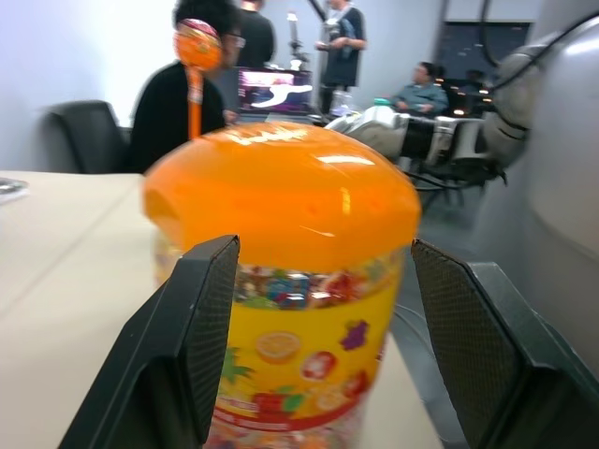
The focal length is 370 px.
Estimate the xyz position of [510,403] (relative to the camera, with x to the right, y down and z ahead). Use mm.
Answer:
(35, 30, 61)

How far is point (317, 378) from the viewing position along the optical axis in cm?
17.2

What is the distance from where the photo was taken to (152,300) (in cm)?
6.8

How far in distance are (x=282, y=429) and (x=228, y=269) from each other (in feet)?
0.43

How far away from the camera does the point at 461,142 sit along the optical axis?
0.43m

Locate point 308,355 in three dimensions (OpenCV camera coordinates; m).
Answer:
(0.004, 0.058, 0.166)

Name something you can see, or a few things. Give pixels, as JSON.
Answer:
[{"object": "jar", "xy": [281, 233]}]

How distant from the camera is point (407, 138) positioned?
1.467 feet

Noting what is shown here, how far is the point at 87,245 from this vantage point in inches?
19.29

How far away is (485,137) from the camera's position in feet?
1.35

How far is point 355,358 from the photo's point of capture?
0.18m

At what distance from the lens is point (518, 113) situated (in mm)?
353

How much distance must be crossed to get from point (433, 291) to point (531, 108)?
332mm

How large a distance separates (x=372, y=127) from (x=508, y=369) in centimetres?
42.1

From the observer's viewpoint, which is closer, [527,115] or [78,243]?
[527,115]

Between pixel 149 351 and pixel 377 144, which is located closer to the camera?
pixel 149 351

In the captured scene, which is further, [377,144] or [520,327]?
[377,144]

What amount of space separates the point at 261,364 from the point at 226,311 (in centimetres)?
9.0
